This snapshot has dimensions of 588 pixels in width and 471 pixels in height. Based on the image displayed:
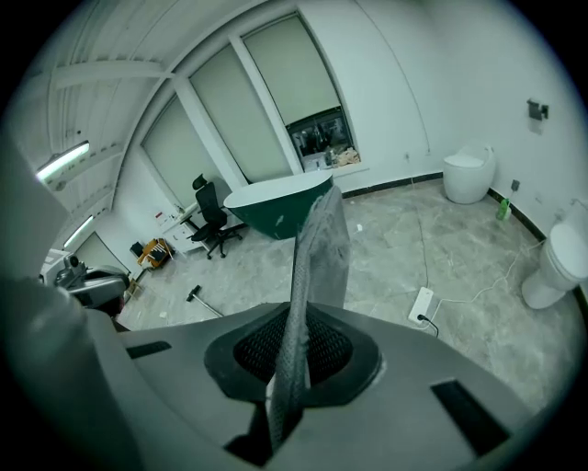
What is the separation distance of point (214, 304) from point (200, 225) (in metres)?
1.52

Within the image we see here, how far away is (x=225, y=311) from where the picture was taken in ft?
3.81

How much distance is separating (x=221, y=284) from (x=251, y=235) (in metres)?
0.85

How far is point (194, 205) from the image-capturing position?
213.8 cm

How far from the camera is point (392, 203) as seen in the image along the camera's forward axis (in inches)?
53.26

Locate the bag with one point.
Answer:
(316, 268)

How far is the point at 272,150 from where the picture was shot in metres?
1.71

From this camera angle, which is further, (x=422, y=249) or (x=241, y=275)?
(x=241, y=275)

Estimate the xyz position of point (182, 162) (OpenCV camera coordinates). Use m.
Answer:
(-1.987, -1.319, 1.918)

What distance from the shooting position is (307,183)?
148.1cm

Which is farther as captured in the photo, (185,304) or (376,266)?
(185,304)

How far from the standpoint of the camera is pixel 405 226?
1.06 meters

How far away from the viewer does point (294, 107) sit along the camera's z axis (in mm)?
1347

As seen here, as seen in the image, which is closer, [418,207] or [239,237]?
[418,207]

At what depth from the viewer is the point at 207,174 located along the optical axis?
203.5 cm

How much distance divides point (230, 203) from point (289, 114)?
1333mm

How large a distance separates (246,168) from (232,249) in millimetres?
1256

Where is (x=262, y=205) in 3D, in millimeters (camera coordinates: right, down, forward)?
(-301, -294, 1296)
